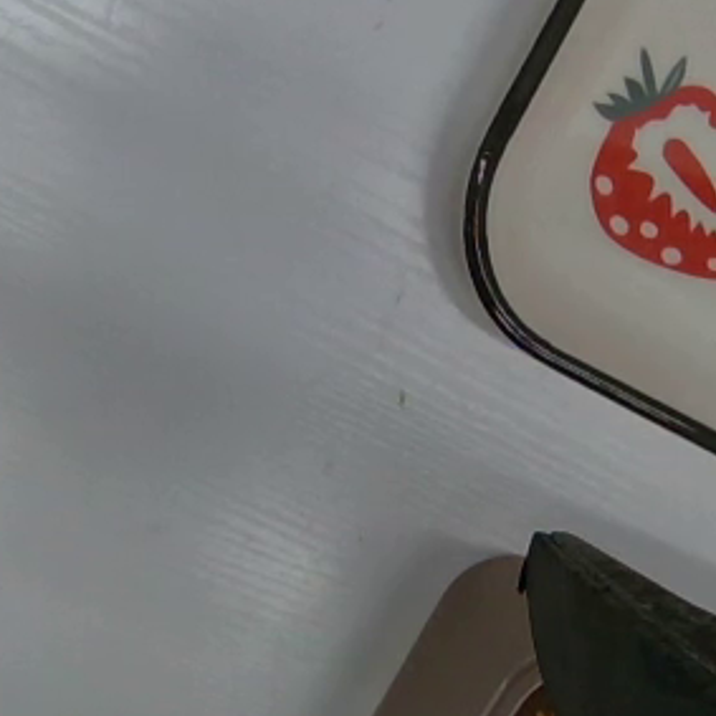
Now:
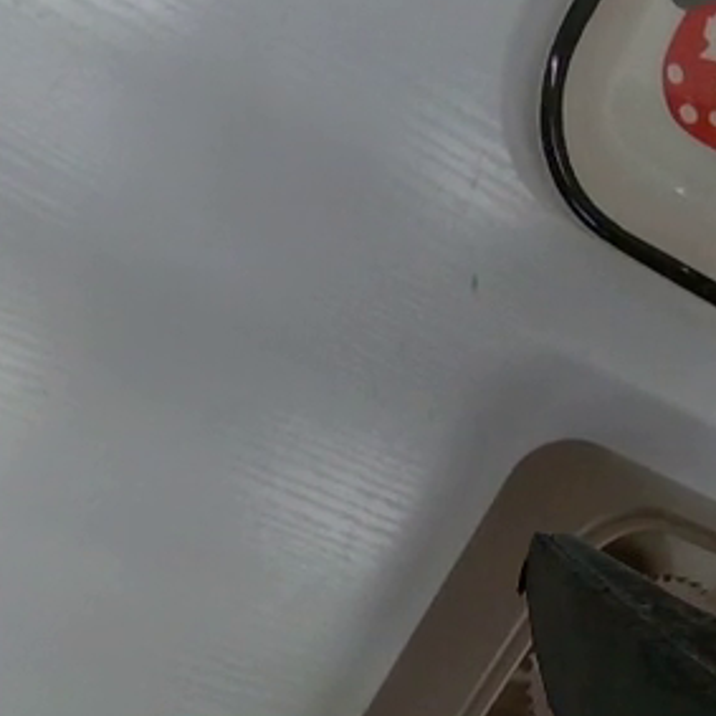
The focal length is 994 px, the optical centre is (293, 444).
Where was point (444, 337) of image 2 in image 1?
[371, 455]
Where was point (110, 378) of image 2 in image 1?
[15, 505]
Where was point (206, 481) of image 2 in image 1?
[122, 610]
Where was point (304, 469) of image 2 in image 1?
[227, 594]
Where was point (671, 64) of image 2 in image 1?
[600, 175]
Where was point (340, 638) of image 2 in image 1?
out of view
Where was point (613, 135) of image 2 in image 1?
[541, 247]
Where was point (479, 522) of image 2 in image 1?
[413, 643]
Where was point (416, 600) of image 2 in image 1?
out of view
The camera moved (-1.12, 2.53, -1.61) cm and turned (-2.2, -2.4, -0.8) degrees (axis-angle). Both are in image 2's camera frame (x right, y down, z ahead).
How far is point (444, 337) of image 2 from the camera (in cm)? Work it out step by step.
Same point in image 1: (371, 455)
Lens distortion: small
Without the rotation = (371, 455) rotated by (2.2, 2.4, 0.8) degrees = (413, 418)
Disparity in y = 418 - 337 = 81 px
Pixels from centre = 418 - 444 = -26 px
Depth = (focal length * move down - pixels from centre * move ahead) / disparity = (994 * 2.53 - (-26) * (-1.61)) / 81 = (2514.82 - 41.86) / 81 = 2472.96 / 81 = 30.5 cm
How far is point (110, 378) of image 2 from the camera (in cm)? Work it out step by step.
Same point in image 1: (15, 505)
Lens distortion: small
Without the rotation = (15, 505) rotated by (2.2, 2.4, 0.8) degrees = (59, 463)
Disparity in y = 463 - 378 = 85 px
Pixels from centre = 463 - 444 = 19 px
Depth = (focal length * move down - pixels from centre * move ahead) / disparity = (994 * 2.53 - 19 * (-1.61)) / 85 = (2514.82 - (-30.59)) / 85 = 2545.41 / 85 = 29.9 cm
